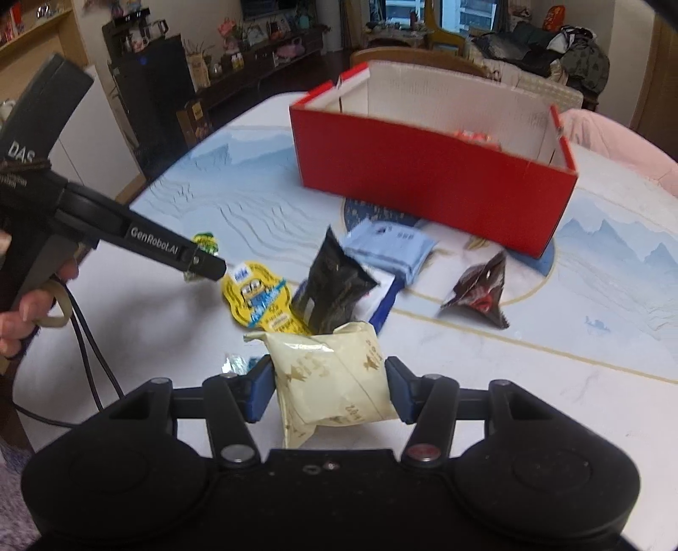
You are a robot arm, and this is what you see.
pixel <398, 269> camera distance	252 mm
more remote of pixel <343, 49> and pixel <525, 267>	pixel <343, 49>
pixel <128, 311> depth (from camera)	274 mm
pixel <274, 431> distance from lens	201 mm
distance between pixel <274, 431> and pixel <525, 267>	267 mm
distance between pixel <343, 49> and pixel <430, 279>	4874 mm
